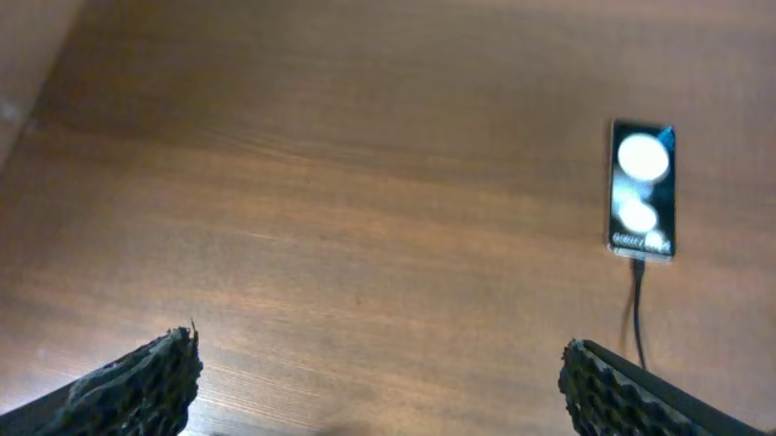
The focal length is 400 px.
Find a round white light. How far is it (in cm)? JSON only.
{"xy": [643, 155], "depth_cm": 45.9}
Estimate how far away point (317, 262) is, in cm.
44.6
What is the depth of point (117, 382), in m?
0.069
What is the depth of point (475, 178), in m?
0.467
